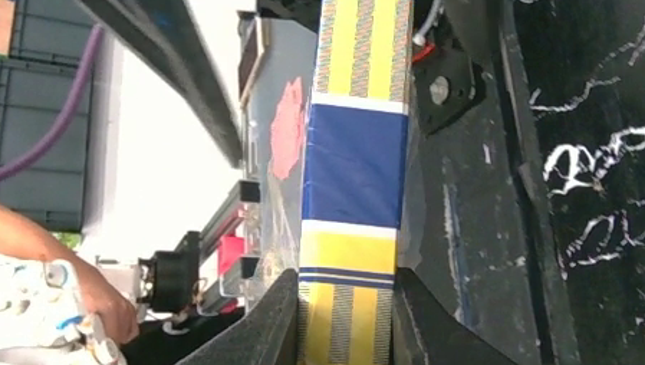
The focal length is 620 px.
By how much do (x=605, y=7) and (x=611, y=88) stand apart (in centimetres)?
4.4

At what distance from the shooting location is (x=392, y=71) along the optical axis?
5.29 inches

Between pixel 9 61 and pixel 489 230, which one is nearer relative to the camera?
pixel 489 230

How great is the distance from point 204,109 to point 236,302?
0.800 meters

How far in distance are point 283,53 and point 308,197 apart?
723 mm

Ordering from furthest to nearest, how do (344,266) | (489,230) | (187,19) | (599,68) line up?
(489,230) > (599,68) > (187,19) > (344,266)

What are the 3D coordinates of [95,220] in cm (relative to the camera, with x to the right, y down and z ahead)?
(-78.5, 13.3, 219.9)

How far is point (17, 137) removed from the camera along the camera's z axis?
2.246 m

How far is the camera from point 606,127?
1.013 feet

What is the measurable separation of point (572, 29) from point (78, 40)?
241.4 centimetres

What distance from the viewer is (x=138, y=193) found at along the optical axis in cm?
225.8

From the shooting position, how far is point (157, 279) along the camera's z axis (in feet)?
3.553

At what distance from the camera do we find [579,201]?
0.322 metres

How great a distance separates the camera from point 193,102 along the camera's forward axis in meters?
0.178

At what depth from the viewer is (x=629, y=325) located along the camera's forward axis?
0.933ft

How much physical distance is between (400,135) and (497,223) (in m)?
0.277

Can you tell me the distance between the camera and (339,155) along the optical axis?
0.128 meters

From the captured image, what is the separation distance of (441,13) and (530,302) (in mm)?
214

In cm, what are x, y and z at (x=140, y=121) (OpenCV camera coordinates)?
(-67.1, -22.5, 234.4)

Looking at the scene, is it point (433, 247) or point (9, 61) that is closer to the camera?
point (433, 247)

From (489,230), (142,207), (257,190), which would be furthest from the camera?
(142,207)

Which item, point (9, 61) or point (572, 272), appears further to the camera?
point (9, 61)

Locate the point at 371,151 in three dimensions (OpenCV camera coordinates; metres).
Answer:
(0.010, -0.006, 0.129)
